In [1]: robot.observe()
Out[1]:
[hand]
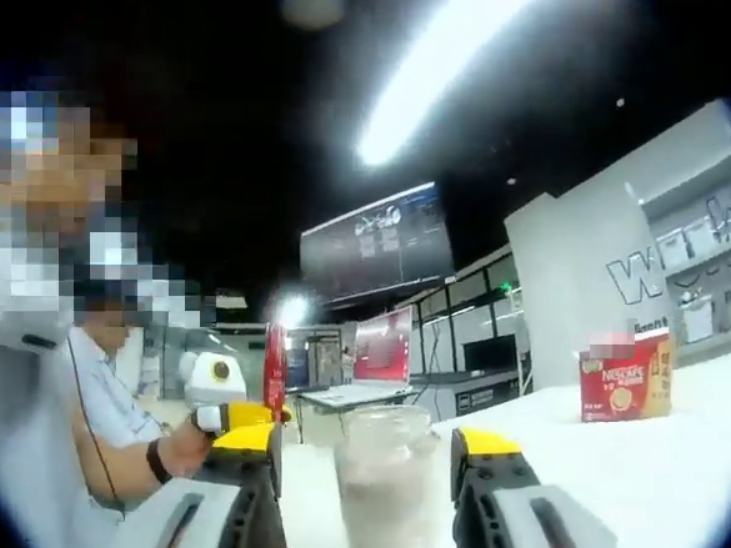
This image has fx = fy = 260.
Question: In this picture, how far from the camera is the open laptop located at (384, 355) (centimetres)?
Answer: 83.9

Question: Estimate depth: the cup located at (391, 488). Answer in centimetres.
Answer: 11.8

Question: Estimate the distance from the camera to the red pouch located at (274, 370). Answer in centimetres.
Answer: 20.8

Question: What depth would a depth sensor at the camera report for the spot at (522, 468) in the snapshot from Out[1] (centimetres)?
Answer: 5.6

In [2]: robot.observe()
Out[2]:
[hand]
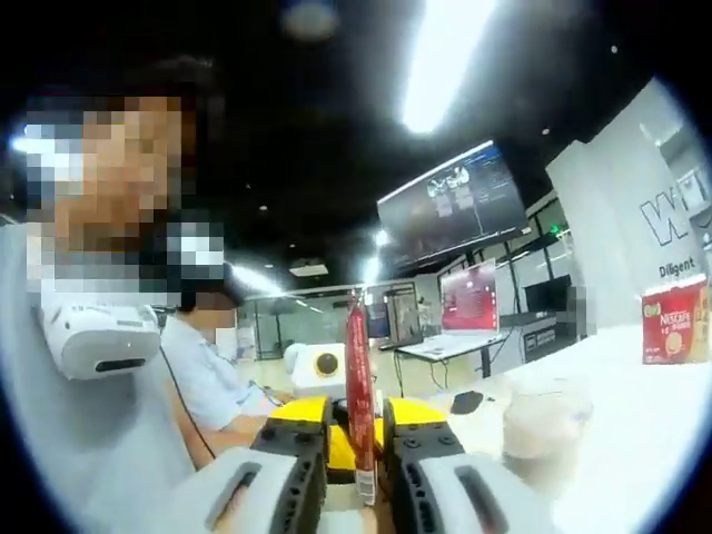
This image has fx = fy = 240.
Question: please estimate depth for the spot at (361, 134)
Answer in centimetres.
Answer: 192.5

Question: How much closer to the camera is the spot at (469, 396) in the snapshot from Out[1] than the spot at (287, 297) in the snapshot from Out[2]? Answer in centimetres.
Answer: 354.0

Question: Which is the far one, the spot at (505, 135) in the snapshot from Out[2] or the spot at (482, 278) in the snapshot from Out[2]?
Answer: spot at (505, 135) in the snapshot from Out[2]

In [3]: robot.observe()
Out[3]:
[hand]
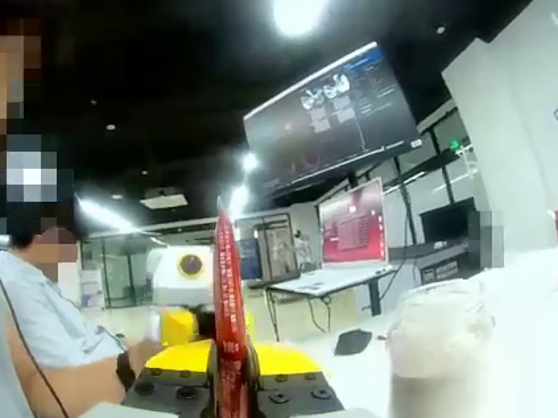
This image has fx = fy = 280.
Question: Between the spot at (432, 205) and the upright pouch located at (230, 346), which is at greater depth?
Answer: spot at (432, 205)

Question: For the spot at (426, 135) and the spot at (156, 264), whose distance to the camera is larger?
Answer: spot at (426, 135)

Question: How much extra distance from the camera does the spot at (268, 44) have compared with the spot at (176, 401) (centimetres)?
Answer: 204.3

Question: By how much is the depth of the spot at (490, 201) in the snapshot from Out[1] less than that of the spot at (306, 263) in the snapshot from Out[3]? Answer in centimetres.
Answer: 239.9

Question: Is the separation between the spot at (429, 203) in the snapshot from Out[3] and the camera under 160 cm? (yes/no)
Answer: No

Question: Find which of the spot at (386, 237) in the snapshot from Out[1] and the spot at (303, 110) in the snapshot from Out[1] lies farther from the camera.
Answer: spot at (303, 110) in the snapshot from Out[1]

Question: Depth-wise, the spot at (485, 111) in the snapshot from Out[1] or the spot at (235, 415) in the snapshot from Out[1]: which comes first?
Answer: spot at (235, 415) in the snapshot from Out[1]

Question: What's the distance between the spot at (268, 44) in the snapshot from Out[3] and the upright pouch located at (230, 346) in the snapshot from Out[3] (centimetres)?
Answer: 248.9

